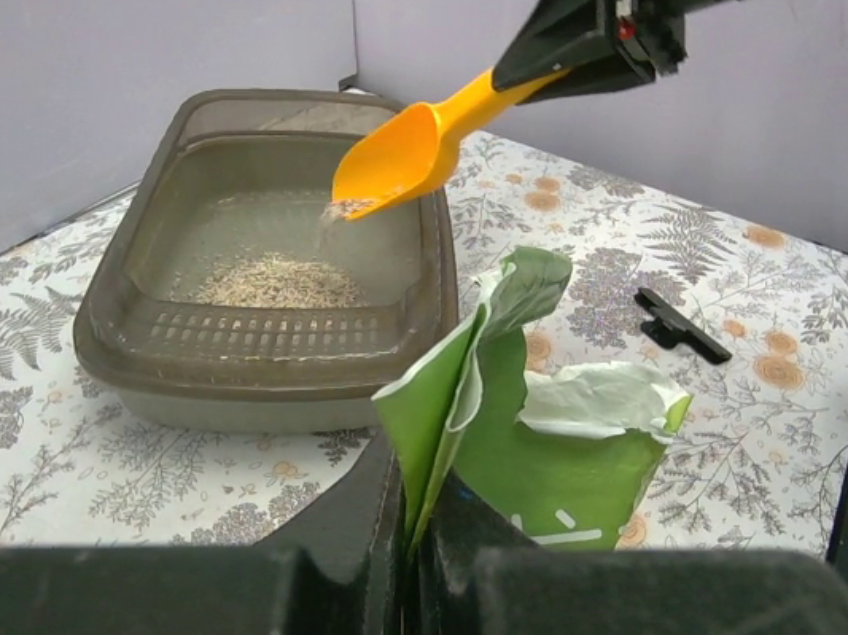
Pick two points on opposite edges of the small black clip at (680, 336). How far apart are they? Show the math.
Real size ~ 8.6 cm
Edges: (638, 303), (714, 364)
Size in pixels = sqrt((714 - 638)**2 + (364 - 303)**2) = 97 px
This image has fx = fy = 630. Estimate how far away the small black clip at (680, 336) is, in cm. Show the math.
Depth = focal length * real size / size in pixels = 630 * 8.6 / 97 = 55.9 cm
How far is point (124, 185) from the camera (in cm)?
69.9
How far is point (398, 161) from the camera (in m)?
0.451
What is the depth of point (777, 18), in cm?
61.0
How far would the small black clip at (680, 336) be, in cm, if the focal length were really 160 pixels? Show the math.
Depth = focal length * real size / size in pixels = 160 * 8.6 / 97 = 14.2 cm
